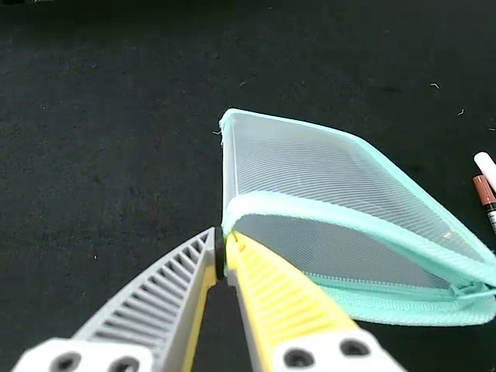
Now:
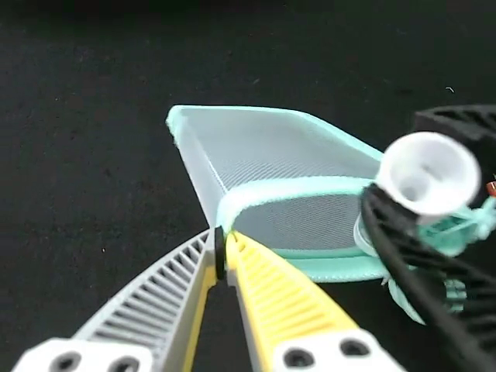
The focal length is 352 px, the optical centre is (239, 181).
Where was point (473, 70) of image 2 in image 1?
[456, 67]
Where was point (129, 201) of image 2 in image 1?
[119, 207]
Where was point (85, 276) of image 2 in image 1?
[77, 283]
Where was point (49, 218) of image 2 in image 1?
[39, 227]
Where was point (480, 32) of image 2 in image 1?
[462, 29]
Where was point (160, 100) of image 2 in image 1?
[149, 105]
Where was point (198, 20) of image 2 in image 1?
[184, 25]
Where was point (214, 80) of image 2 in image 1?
[201, 84]
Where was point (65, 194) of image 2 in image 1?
[55, 202]
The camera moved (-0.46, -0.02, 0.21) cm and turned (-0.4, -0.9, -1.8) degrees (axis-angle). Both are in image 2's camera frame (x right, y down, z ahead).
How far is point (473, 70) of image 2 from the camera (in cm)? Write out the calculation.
Same point in image 1: (456, 67)
Lens distortion: small
Without the rotation = (456, 67) rotated by (0.4, 0.9, 1.8) degrees = (468, 70)
Disparity in x = 468 - 473 = -5 px, too small to triangulate
Estimated depth ≈ 36.3 cm
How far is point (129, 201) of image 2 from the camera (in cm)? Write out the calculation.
Same point in image 1: (119, 207)
Lens distortion: small
Without the rotation = (119, 207) rotated by (0.4, 0.9, 1.8) degrees = (124, 201)
Disparity in x = 124 - 129 = -5 px, too small to triangulate
Estimated depth ≈ 30.1 cm
